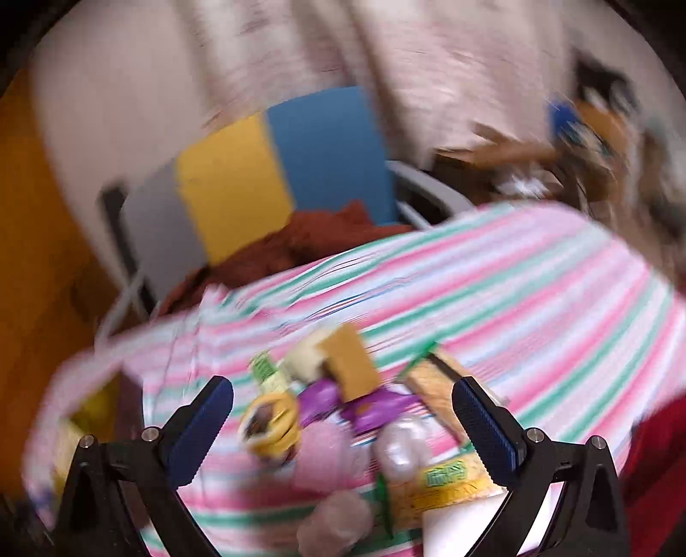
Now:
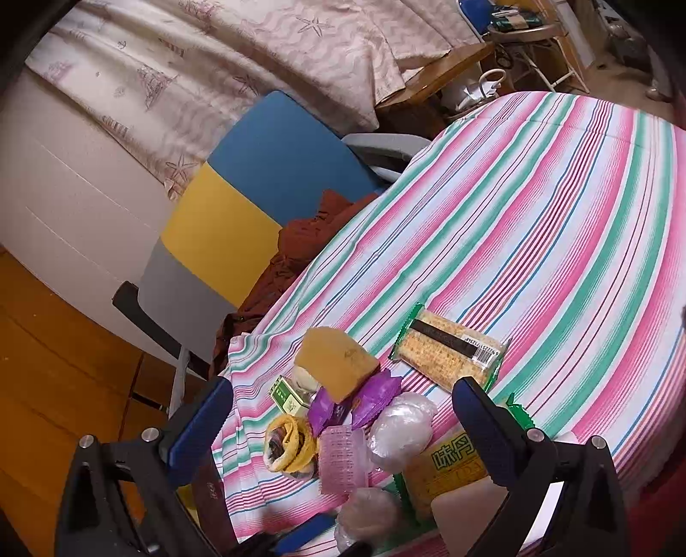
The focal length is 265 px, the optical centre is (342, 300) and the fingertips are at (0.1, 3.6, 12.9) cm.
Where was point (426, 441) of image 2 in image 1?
[419, 460]
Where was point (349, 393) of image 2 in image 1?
[360, 396]
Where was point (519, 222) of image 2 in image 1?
[535, 313]
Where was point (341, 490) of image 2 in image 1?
[316, 487]
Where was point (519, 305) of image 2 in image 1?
[519, 376]
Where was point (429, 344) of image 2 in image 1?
[440, 378]
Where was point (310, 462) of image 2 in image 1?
[288, 448]
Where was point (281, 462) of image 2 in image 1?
[262, 440]
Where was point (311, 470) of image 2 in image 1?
[285, 456]
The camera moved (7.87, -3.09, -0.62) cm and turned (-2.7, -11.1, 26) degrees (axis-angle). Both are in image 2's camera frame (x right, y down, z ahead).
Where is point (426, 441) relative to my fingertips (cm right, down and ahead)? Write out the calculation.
In image 1: (419, 460)
Lens distortion: too large to triangulate
Depth by eye ≈ 15.0 cm
Right of the camera ≈ 5.5 cm
Down from the camera ≈ 9.3 cm
From the fingertips = (right, down, depth) − fingertips = (5.5, 9.3, 15.0) − (0.1, 3.6, 12.9) = (5.4, 5.7, 2.1) cm
Between the fingers? no
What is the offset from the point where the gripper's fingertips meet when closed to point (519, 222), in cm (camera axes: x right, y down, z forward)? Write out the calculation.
In image 1: (535, 313)
Lens distortion: too large to triangulate
Depth by eye ≈ 21.3 cm
Right of the camera ≈ 17.8 cm
Down from the camera ≈ -7.9 cm
From the fingertips = (right, down, depth) − fingertips = (17.8, -7.9, 21.3) − (0.1, 3.6, 12.9) = (17.7, -11.5, 8.4) cm
Between the fingers? no
